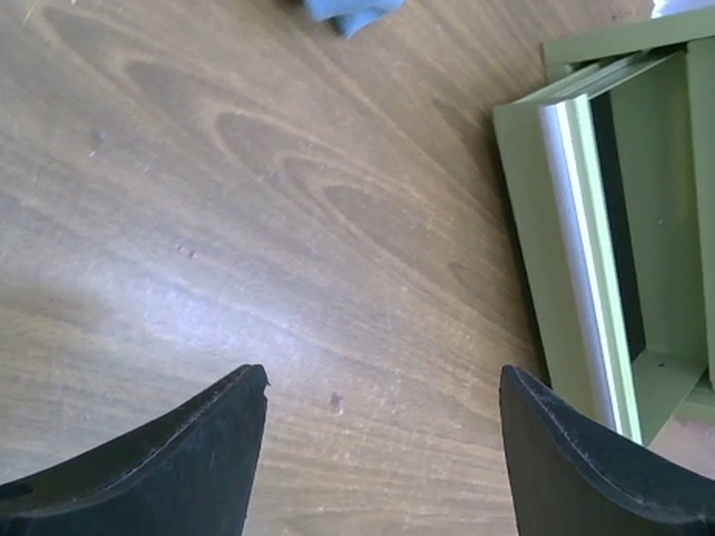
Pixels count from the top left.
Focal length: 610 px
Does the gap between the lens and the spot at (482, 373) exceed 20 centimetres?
yes

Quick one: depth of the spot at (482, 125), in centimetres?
The camera is 34.9 centimetres from the spot at (482, 125).

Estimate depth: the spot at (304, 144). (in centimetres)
I'd estimate 26.7 centimetres.

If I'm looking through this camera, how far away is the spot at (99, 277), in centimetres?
Close to 21.2 centimetres.

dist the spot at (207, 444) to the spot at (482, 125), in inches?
Close to 11.2 inches.

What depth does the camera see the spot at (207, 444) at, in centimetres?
Maybe 10.8 centimetres.

